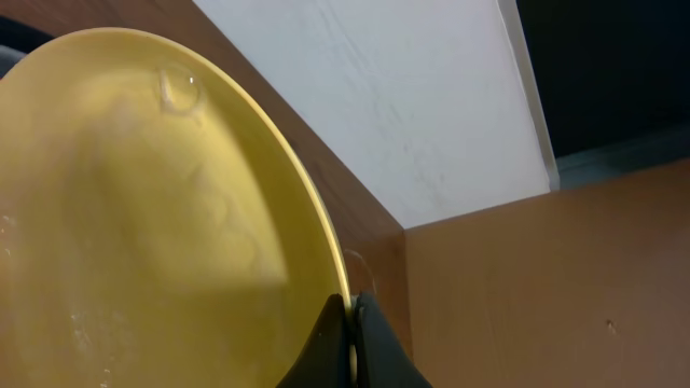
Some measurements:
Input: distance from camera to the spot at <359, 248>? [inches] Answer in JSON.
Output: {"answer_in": 27.9}
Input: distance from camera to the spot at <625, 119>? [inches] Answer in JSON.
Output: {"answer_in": 27.7}
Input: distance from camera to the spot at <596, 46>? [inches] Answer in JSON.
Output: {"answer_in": 22.9}
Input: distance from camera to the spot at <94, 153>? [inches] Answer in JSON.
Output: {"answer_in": 5.2}
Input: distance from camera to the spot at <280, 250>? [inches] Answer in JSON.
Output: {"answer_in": 4.6}
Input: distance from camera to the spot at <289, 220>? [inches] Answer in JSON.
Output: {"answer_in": 4.5}
